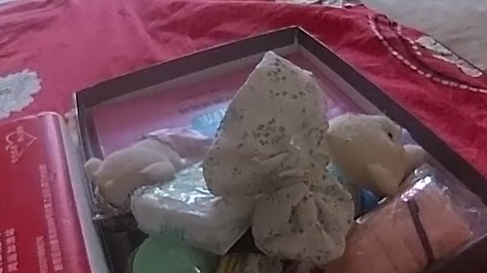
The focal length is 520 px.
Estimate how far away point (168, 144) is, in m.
0.326
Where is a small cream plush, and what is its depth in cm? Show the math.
Location: (369, 149)
Edge pixels: (336, 117), (401, 182)
Span in the image = √((401 − 336)² + (182 − 117)²) = 92 px
Actual span ≈ 5.3 cm
Distance = focal length × actual span ÷ span in the image = 520 × 5.3 ÷ 92 = 30.0 cm
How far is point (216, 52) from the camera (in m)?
0.484
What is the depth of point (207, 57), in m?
0.482
